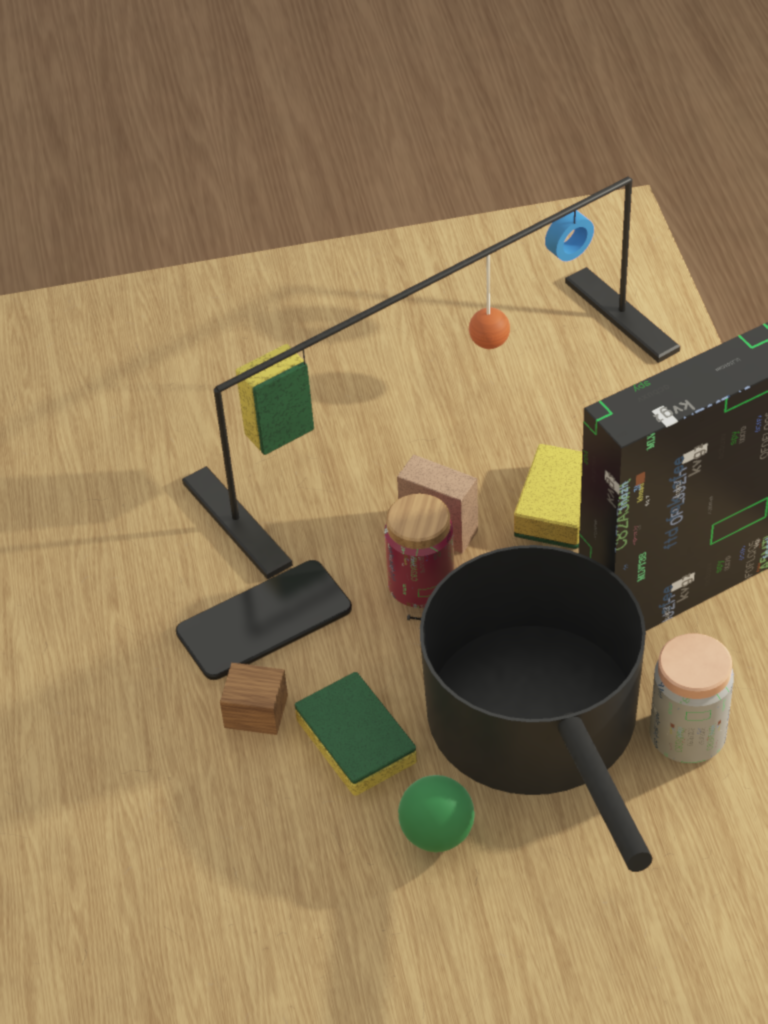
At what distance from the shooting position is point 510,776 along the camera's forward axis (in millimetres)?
1879

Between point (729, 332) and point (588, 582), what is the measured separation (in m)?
1.750

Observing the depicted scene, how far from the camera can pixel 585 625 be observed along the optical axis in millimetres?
1995

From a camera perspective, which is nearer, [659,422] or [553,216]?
[659,422]

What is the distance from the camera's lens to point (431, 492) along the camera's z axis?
2.046 metres

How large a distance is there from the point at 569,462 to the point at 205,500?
14.50 inches

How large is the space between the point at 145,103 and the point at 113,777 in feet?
7.939

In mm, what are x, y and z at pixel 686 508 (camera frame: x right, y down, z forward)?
(273, -3, 1911)

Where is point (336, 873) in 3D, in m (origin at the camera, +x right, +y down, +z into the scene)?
(-0.042, 0.316, 1.853)

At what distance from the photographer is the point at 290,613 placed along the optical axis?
6.691ft

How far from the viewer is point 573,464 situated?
2.117 meters

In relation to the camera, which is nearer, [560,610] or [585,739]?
[585,739]

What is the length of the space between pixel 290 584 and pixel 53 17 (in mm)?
2560

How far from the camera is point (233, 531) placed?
6.915ft

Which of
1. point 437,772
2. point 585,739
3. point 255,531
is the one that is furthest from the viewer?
point 255,531

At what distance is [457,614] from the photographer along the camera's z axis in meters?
1.969

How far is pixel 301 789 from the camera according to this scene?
6.277 feet
